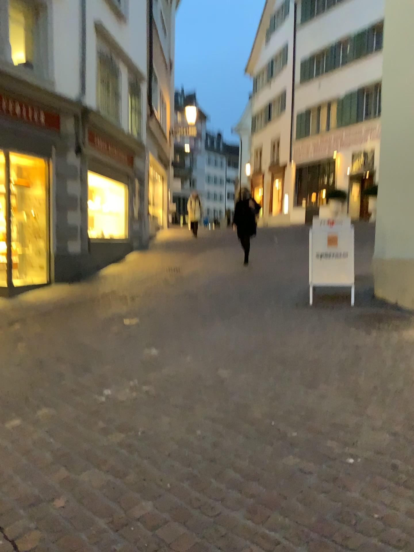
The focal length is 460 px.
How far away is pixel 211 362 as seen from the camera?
373 cm

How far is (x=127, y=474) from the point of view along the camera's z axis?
2.24 metres

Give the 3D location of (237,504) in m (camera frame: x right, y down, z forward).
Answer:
(0.13, 0.99, 1.93)

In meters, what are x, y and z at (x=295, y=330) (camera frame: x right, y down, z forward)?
(0.84, 0.57, 4.30)

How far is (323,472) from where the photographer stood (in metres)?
2.12

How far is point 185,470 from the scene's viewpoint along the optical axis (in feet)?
7.32

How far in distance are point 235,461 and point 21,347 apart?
296cm

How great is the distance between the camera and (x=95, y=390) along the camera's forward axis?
11.0 feet

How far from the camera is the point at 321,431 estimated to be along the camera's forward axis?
2.50 meters

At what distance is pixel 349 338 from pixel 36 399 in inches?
104

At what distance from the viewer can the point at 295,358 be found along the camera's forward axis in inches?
147

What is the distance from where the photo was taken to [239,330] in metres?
4.38

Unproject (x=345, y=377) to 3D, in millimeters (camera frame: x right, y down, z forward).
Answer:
(1003, 776, 3289)

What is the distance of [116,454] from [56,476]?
0.32 m

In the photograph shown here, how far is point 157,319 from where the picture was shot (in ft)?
15.9

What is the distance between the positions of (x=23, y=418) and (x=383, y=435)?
220 centimetres

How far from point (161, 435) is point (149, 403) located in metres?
0.47
